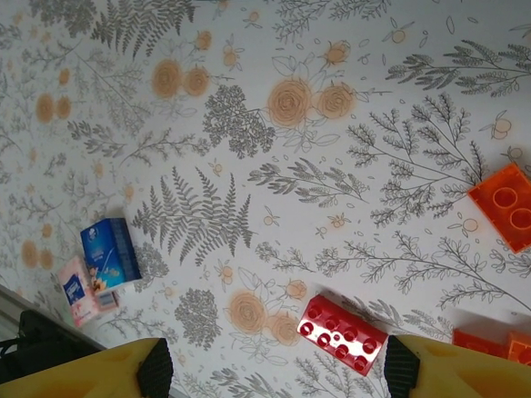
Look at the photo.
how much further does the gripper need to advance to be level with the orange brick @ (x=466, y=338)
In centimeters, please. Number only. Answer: 11.6
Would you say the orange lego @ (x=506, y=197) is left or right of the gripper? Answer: right
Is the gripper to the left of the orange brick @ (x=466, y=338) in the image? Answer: Yes
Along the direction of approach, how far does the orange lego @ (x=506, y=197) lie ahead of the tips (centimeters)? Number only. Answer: 13.2
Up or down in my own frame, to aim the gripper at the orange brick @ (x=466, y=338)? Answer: down
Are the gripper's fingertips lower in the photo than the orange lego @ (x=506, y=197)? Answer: Yes
